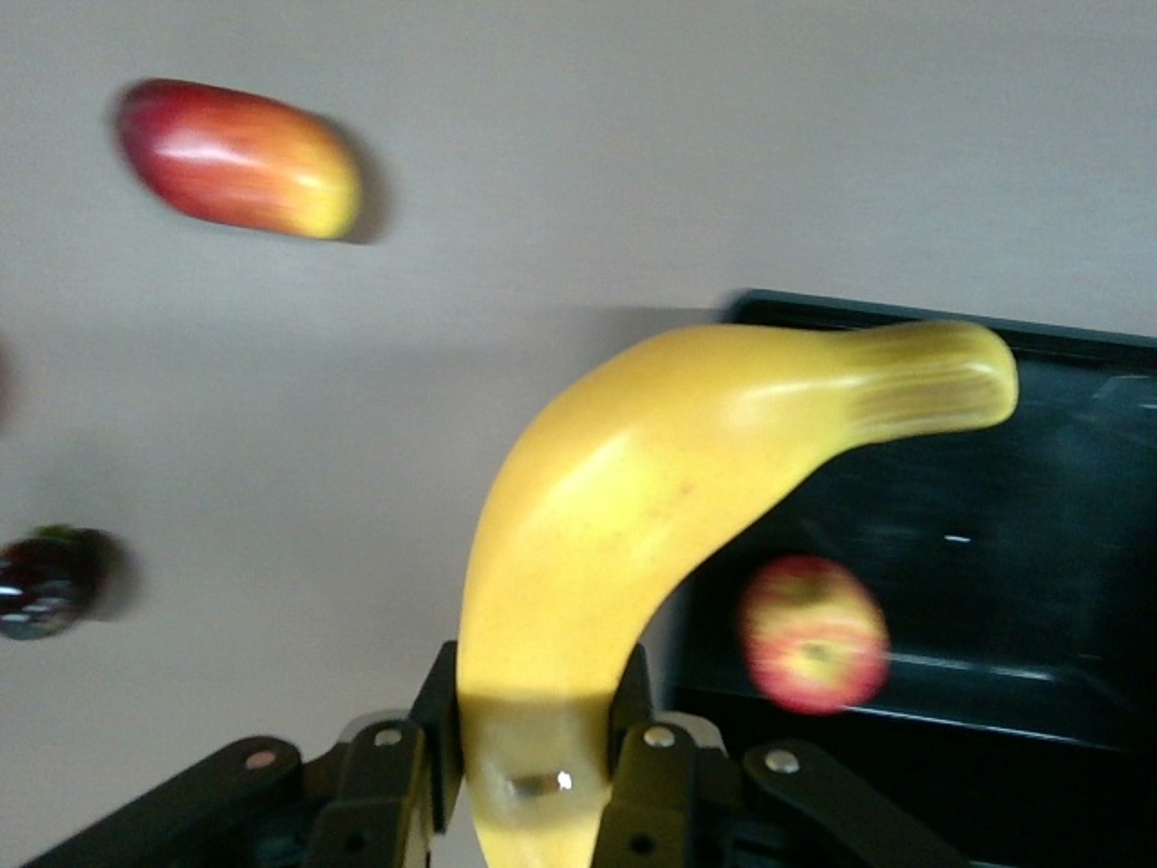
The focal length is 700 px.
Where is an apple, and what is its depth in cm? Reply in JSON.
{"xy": [814, 632], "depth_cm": 33.1}
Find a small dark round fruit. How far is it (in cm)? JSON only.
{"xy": [49, 570], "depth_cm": 39.8}
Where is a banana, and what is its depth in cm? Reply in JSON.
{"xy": [680, 438], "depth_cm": 11.3}
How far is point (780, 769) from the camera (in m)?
0.11
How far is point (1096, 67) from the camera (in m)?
0.33
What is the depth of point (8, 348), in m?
0.41
